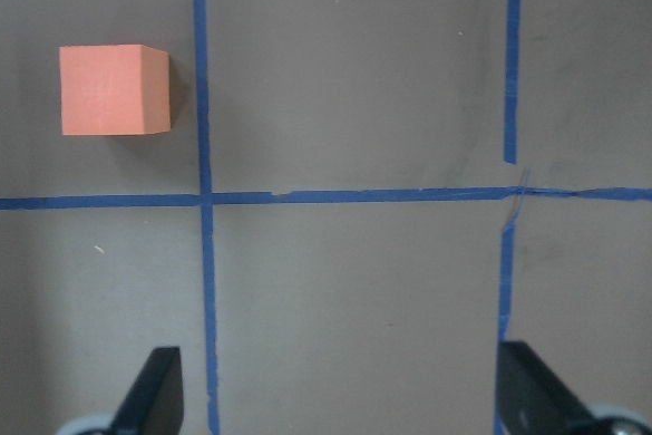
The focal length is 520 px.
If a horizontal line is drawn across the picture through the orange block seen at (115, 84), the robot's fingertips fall below it.
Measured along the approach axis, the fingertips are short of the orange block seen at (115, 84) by 8 inches.
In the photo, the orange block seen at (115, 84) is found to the left of the gripper.
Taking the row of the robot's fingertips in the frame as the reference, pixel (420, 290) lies above it.
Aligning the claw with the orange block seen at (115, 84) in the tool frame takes 5 inches left and 4 inches up.
